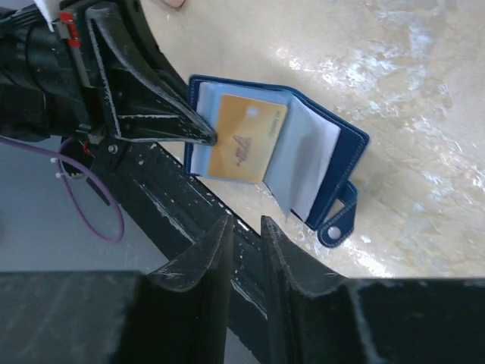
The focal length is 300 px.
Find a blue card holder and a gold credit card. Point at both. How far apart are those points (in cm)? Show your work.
Blue card holder: pixel (332, 230), depth ≈ 22.2 cm
Gold credit card: pixel (250, 123), depth ≈ 24.3 cm
Gap across the image ≈ 10.4 cm
Depth gap = 24.3 − 22.2 = 2.1 cm
Distance = √(gap across the image² + depth gap²) = √(10.4² + 2.1²) = 10.6 cm
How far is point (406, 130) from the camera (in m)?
0.26
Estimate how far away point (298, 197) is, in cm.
24.7
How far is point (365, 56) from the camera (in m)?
0.27
